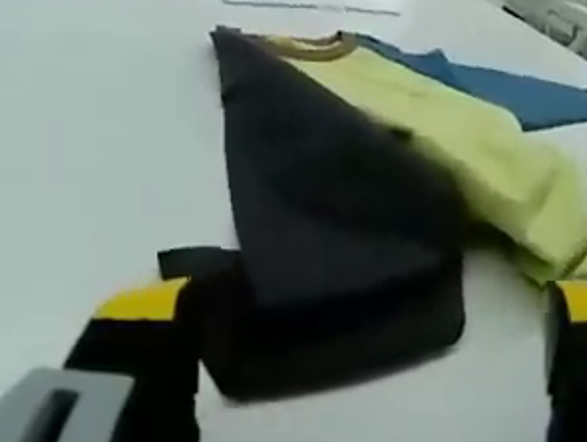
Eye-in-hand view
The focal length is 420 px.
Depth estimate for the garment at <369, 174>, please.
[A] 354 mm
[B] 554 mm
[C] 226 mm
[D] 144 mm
C

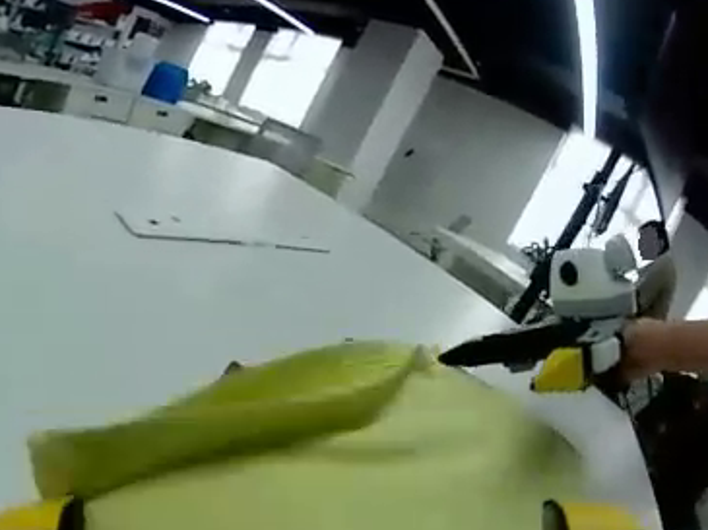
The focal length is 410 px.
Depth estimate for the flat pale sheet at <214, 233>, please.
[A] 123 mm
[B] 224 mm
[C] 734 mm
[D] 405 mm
D

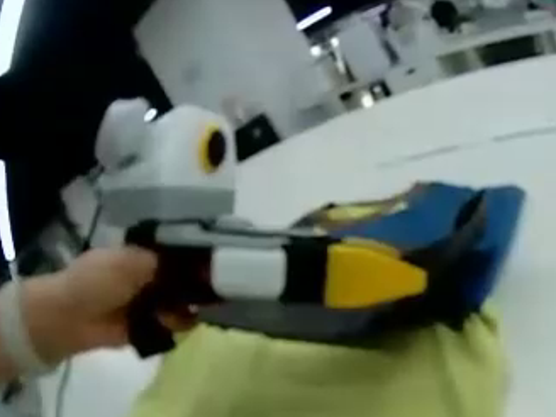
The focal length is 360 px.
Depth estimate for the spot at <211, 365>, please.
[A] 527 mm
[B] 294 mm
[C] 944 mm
B

